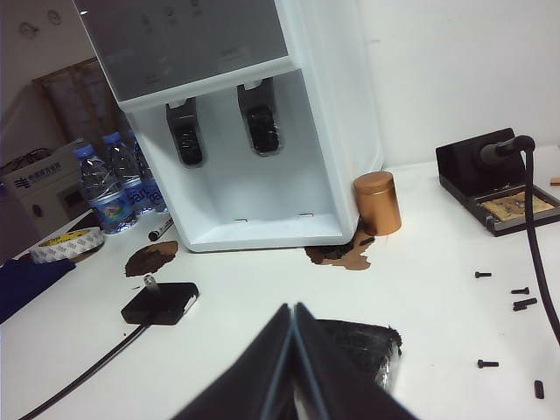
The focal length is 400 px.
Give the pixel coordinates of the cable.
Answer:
(83, 375)

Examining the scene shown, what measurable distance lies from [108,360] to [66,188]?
1647 millimetres

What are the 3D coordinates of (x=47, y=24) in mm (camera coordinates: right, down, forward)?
(-1280, -998, 2147)

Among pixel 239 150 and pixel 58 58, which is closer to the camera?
pixel 239 150

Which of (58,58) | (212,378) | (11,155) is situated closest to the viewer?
(212,378)

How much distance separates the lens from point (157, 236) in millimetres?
663

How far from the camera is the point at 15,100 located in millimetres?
1989

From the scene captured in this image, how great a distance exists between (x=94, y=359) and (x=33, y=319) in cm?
18.3

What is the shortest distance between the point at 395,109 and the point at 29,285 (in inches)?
23.94

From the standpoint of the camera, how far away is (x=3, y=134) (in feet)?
6.325

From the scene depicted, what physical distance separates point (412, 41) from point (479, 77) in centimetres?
10.3

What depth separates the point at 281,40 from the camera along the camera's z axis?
362 mm

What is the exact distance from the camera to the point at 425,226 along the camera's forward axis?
0.449 metres

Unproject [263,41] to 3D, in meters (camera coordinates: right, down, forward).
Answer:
(-0.020, -0.154, 0.367)

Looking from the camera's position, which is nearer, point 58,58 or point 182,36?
point 182,36

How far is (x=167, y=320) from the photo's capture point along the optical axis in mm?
424

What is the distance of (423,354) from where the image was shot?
0.298 m

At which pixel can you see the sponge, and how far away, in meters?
[363, 346], 0.285 meters

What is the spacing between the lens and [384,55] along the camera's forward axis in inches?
22.39
